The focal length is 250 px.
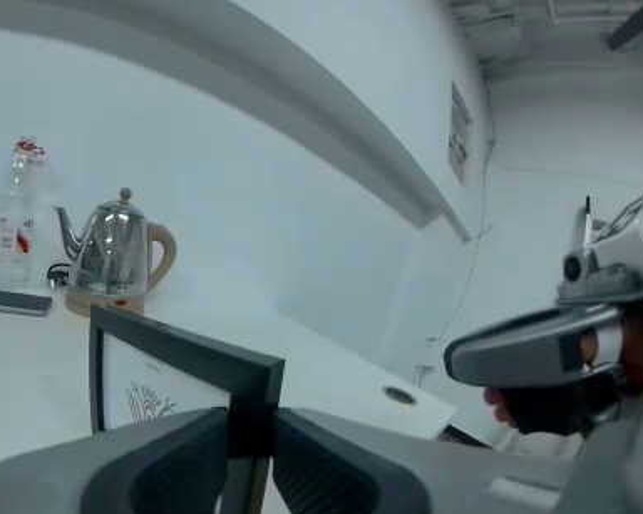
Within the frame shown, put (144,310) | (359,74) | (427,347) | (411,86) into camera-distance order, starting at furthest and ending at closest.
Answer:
(427,347) > (411,86) > (359,74) > (144,310)

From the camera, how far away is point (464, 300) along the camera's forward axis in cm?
203.4

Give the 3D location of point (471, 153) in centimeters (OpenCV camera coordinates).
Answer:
(114.8, -78.6, 184.9)

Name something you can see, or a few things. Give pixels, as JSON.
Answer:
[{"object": "plastic bottle", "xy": [14, 215]}]

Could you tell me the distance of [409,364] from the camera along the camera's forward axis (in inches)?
70.42

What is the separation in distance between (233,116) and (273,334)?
1.954ft

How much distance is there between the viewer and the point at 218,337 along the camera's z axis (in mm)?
440

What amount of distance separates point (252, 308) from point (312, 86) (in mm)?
722

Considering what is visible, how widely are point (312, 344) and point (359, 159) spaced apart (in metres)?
0.791

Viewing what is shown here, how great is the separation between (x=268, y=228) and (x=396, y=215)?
800mm

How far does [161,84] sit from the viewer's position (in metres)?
0.485

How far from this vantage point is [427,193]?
1418 mm

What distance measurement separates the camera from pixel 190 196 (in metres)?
0.582

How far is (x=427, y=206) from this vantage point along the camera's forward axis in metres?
1.612

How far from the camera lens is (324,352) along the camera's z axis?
555mm

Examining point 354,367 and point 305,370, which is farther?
point 354,367

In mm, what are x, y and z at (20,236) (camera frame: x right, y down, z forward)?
(-533, -62, 260)

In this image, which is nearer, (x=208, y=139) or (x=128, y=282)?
(x=128, y=282)
